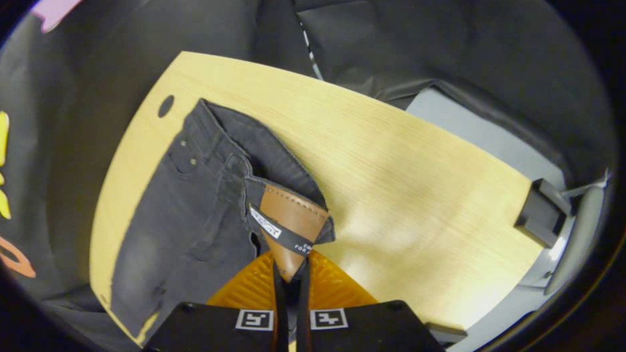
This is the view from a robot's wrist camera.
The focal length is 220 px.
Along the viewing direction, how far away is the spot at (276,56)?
620mm
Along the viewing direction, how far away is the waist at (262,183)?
133mm
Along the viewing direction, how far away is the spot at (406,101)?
996mm
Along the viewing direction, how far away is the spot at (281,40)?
591mm
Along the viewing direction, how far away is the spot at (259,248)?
201mm
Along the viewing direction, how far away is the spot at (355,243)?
189mm
